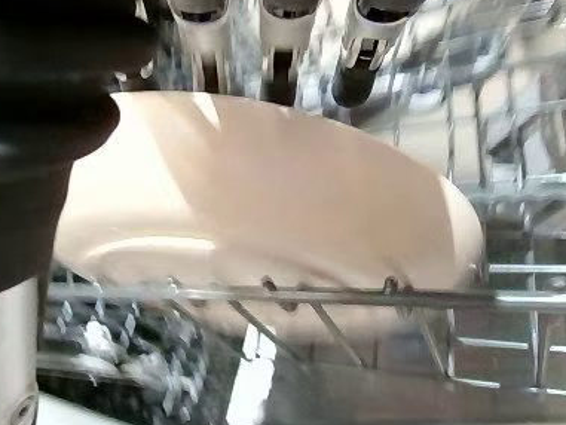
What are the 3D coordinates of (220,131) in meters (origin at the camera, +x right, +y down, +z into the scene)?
(-0.016, -0.020, 0.118)

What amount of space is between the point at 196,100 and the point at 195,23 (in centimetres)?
4.3

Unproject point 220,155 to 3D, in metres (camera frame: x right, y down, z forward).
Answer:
(-0.016, -0.014, 0.118)

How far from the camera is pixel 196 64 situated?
0.562 ft

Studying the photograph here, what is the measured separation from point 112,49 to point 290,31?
0.338 feet

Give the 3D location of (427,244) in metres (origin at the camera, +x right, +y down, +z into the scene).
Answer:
(0.042, 0.010, 0.144)

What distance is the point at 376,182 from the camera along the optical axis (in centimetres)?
12.4

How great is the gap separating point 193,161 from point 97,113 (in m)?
0.06

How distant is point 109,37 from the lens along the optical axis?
0.06m

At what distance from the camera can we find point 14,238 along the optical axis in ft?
0.19

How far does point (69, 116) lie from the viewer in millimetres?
57

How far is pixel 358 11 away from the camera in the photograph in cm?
12.4

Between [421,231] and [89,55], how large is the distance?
4.27 inches

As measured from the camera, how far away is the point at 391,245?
0.444 feet

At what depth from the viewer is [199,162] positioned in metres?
0.12

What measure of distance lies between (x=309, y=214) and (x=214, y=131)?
1.26 inches

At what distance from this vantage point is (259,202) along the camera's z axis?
0.11 metres
